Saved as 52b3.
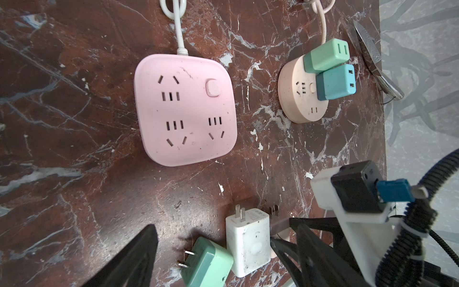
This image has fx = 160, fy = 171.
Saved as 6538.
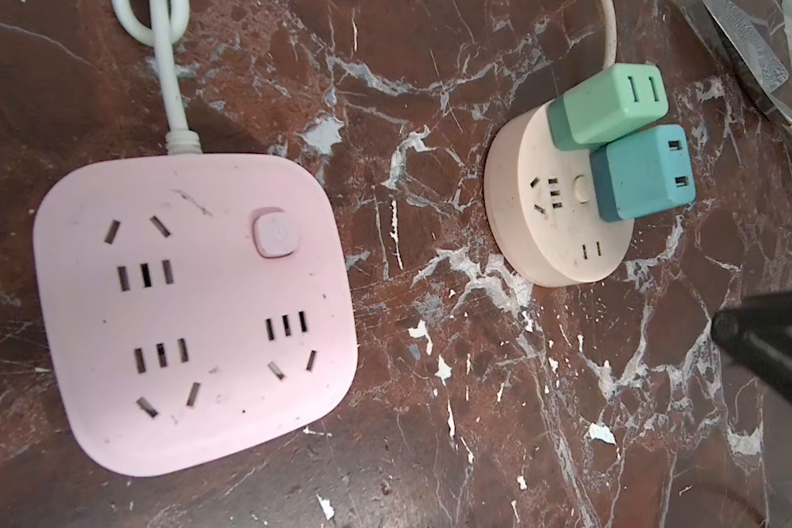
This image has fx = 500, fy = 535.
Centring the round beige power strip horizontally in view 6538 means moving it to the left.
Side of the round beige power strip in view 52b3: right.
